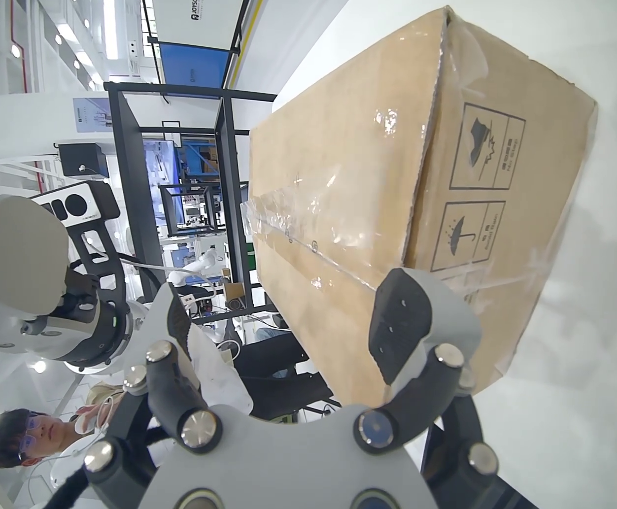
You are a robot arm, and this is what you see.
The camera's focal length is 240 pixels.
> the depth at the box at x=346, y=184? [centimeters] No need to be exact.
14
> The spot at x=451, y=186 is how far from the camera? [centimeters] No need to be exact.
10
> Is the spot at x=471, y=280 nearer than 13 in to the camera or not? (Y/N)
Y
